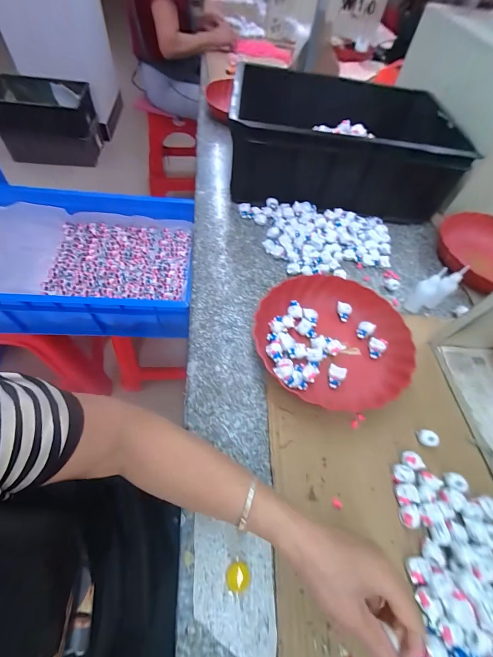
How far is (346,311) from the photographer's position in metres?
0.515

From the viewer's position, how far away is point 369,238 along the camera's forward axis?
62.7 cm

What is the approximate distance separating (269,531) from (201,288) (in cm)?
40.1

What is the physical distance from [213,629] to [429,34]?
1365 millimetres

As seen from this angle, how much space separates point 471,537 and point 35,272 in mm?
1042

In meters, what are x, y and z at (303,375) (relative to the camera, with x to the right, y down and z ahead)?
(0.087, 0.072, 0.431)

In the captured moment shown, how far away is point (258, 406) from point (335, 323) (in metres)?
0.212

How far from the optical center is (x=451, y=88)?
82.6 cm

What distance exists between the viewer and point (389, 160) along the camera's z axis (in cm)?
60.2

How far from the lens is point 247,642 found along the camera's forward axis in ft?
0.921

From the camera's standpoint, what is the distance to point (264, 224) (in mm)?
663

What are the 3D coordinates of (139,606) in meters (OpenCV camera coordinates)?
(-0.139, 0.362, 0.366)

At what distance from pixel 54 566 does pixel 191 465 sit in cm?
13.0

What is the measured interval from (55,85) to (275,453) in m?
2.860

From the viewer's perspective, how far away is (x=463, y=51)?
755 mm

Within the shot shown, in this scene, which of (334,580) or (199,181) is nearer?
(334,580)

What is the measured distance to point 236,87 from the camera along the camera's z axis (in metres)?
0.648

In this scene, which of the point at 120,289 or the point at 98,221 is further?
the point at 98,221

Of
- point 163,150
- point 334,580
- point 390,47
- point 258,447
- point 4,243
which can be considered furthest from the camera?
point 163,150

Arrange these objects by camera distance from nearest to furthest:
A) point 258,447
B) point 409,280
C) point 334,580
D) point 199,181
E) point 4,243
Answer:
point 334,580, point 258,447, point 409,280, point 199,181, point 4,243

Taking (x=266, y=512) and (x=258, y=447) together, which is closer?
(x=266, y=512)

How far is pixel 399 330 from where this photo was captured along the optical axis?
0.468m

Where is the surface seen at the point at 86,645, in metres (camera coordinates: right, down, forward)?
(-0.155, 0.308, 0.273)
